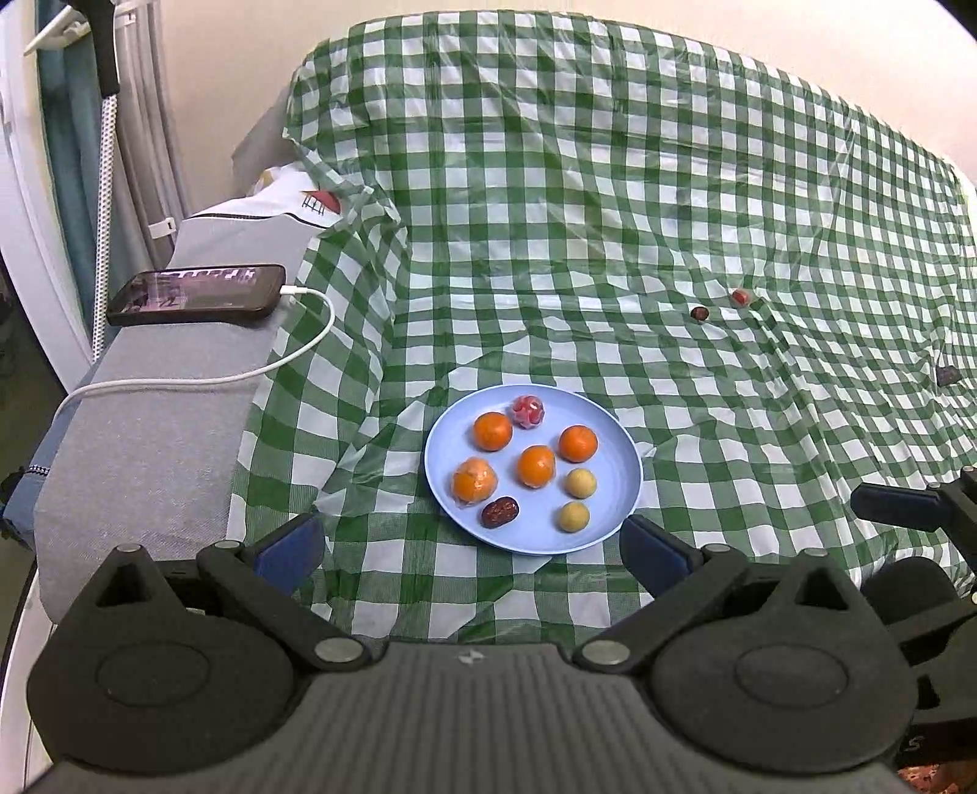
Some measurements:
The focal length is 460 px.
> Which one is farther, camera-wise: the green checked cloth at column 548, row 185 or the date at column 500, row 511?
The green checked cloth.
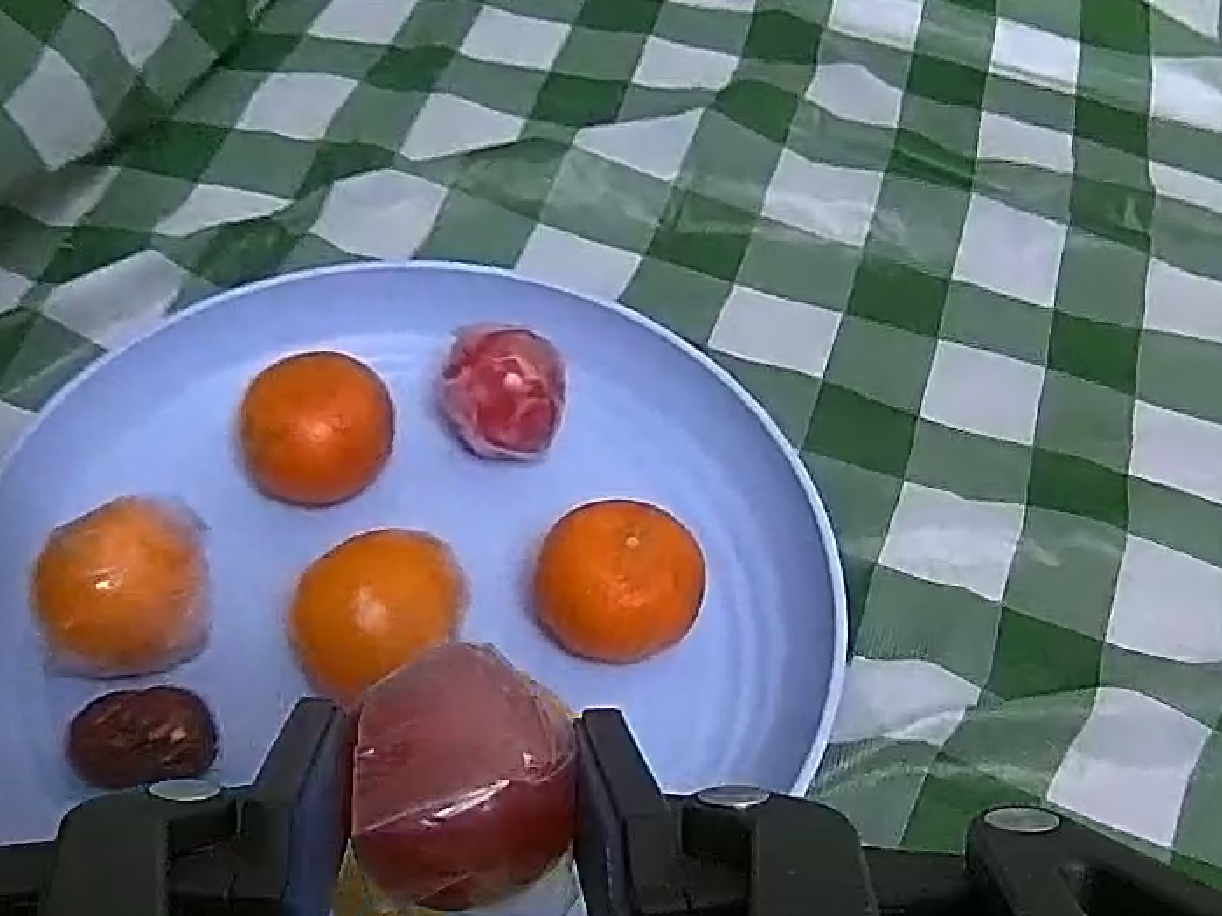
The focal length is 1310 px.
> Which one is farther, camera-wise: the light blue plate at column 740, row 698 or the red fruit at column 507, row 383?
The red fruit.
